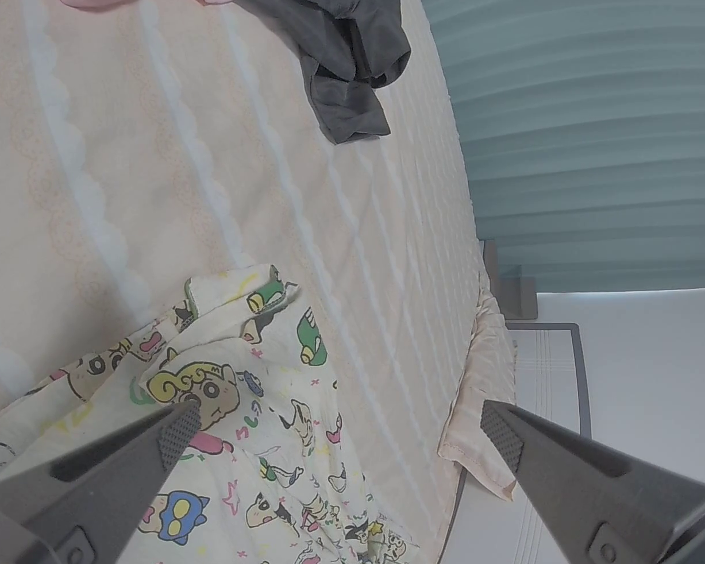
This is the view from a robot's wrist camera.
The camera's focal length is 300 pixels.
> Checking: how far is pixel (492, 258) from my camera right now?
About 62.7 in from the camera.
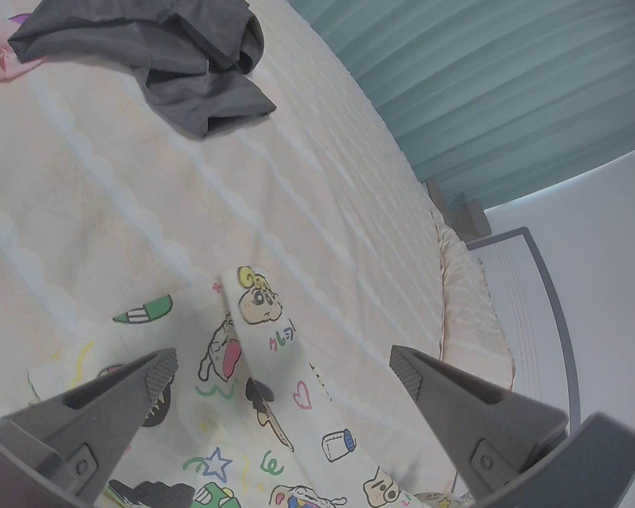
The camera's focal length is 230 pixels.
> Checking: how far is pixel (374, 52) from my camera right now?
About 36.0 in from the camera.
